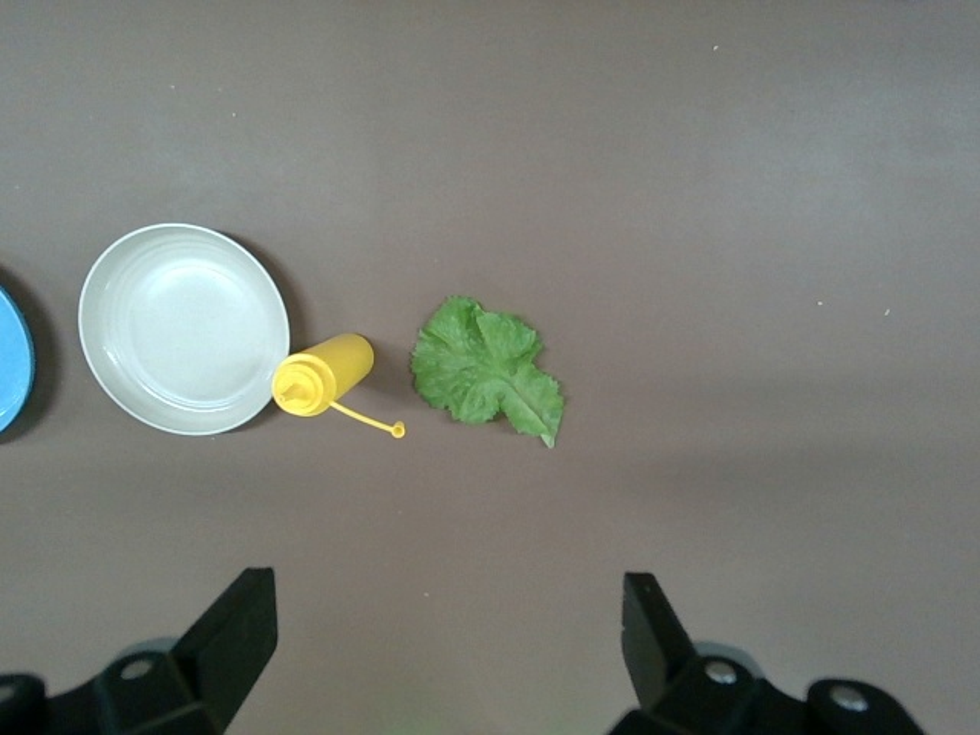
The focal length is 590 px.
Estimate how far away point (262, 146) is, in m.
0.537
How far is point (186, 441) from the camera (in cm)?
59.5
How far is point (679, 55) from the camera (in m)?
0.516
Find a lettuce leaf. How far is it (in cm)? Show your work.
Position in the image: (475, 371)
Edge pixels: (415, 345), (558, 386)
Apparent size = sqrt((558 - 415)^2 + (386 - 345)^2) = 149 px
Physical size: about 14.2 cm
Distance = focal length * physical size / apparent size = 590 * 14.2 / 149 = 56.2 cm
